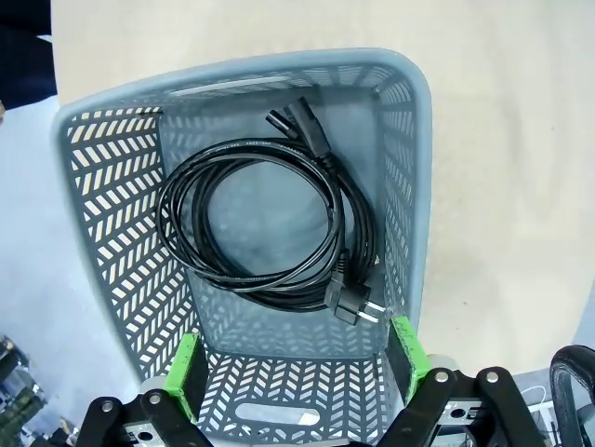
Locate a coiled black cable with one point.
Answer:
(265,219)

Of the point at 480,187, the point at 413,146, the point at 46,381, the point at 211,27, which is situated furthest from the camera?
the point at 46,381

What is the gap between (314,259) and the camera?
0.873 ft

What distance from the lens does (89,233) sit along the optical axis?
0.20 meters

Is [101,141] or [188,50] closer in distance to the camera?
[101,141]

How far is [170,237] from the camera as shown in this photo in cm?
30.6

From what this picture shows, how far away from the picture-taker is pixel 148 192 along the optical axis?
27.1 centimetres

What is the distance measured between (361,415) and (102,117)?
332mm

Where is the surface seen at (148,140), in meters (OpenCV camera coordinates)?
(-0.136, -0.087, 0.265)

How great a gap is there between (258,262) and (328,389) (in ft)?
0.49

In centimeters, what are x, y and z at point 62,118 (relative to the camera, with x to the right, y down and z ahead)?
(-14.8, -7.5, 16.0)

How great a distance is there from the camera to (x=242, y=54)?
247 mm

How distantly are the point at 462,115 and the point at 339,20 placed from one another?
12.7 centimetres

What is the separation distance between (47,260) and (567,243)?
219.8 centimetres

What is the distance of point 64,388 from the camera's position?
2166 millimetres

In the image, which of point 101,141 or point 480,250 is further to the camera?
point 480,250

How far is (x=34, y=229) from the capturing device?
1.48 meters

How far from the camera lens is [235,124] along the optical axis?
0.27 m
